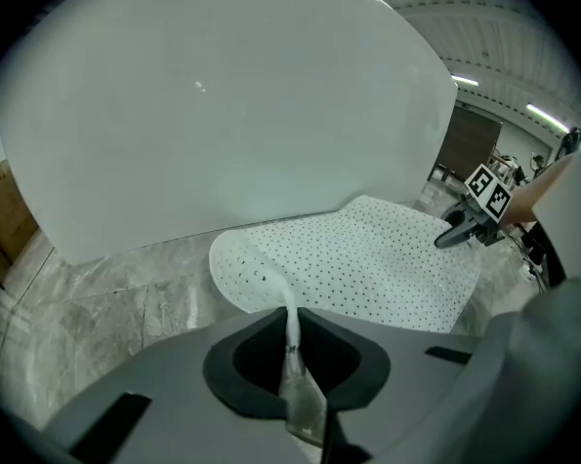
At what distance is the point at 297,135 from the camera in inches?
9.63

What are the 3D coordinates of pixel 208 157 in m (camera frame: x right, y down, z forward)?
(-0.136, -0.126, 0.213)

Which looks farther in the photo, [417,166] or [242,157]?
[417,166]

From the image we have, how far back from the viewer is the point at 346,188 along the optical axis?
0.378 m

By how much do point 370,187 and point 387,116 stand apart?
0.205m

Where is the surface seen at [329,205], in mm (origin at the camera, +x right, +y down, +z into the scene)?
(108, -75, 399)

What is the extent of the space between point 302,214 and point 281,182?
0.115 metres

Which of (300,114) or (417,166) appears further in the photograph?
(417,166)

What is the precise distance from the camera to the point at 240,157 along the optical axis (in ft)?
0.773

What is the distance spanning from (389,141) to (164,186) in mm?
524

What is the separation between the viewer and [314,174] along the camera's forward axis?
316 mm

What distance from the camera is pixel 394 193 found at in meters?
0.484

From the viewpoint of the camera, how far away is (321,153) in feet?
0.936

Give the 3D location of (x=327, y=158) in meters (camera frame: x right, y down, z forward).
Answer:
(0.080, -0.161, 0.298)

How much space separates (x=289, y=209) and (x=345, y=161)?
17.7cm

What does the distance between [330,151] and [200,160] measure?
0.253 m

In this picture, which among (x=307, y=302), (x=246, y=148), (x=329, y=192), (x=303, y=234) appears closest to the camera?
(x=307, y=302)

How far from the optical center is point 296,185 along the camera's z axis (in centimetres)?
31.8

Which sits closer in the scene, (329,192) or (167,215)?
(167,215)

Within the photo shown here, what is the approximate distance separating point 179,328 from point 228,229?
22.4cm

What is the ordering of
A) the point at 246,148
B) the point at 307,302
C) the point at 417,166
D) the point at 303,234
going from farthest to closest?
the point at 417,166, the point at 303,234, the point at 246,148, the point at 307,302

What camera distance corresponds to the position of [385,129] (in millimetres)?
289

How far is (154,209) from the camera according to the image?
222 millimetres
